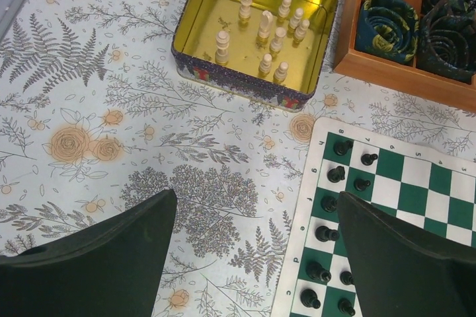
Ignoring sideways offset, the cream-white pawn at (222, 36) is ahead of the fingertips along the tool axis by 24 centimeters.
Ignoring sideways offset, the board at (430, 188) is ahead of the fingertips along the tool axis by 13 centimeters.
To line up with the cream-white pawn at (222, 36), the gripper must shift left.
In the left-right direction, the board is displaced from the claw by 23 centimeters right.
